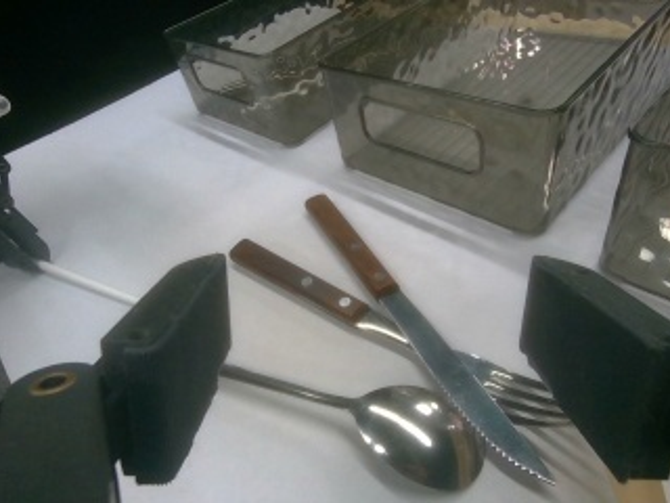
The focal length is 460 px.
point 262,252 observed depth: 10.5 inches
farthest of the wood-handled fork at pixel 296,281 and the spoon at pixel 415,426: the wood-handled fork
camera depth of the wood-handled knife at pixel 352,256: 9.9 inches
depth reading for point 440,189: 10.8 inches
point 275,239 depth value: 11.4 inches
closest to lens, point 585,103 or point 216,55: point 585,103
